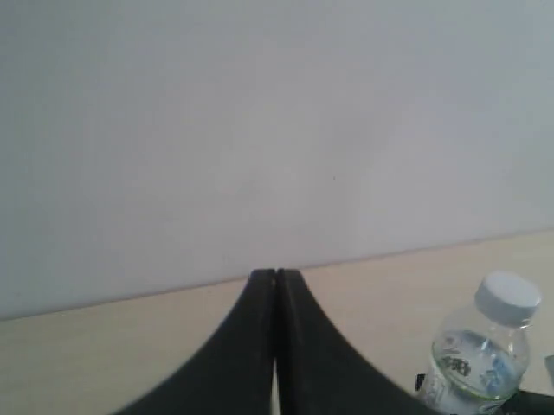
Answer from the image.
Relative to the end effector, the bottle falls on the right.
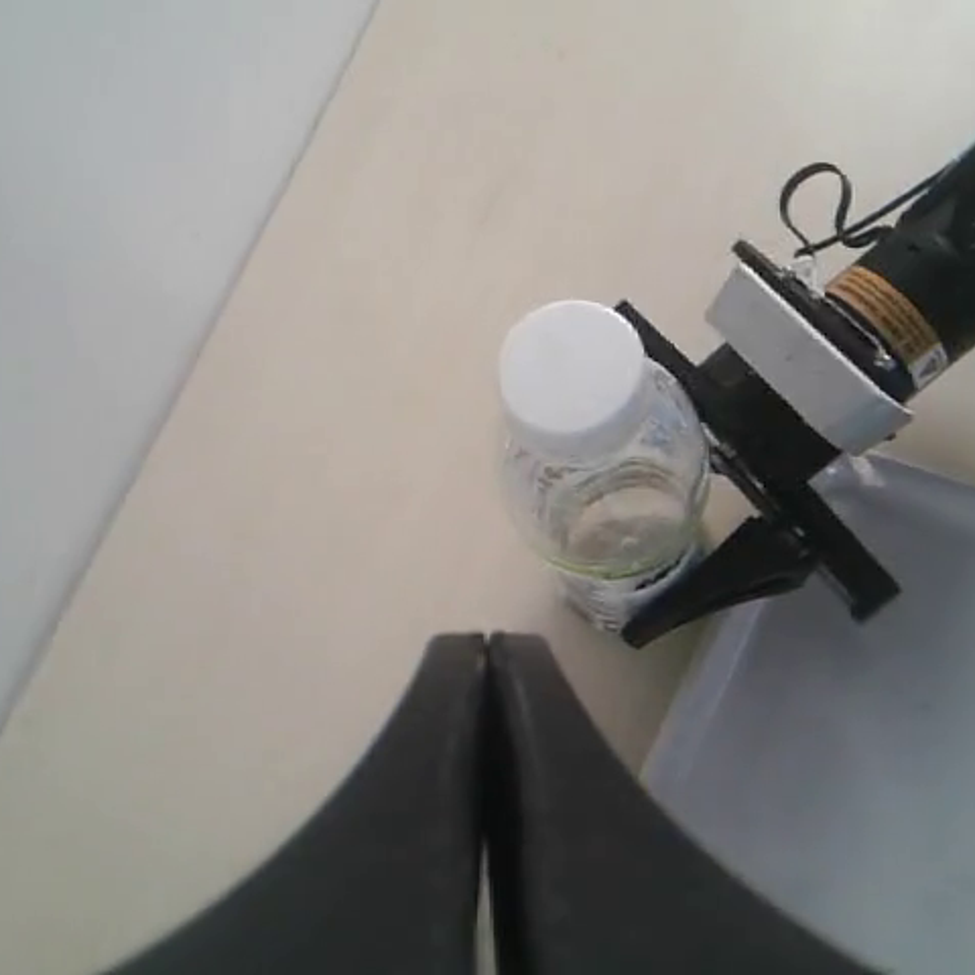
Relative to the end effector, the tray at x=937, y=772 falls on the right.
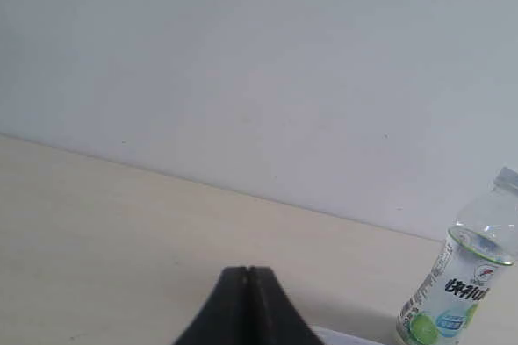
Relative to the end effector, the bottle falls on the right.
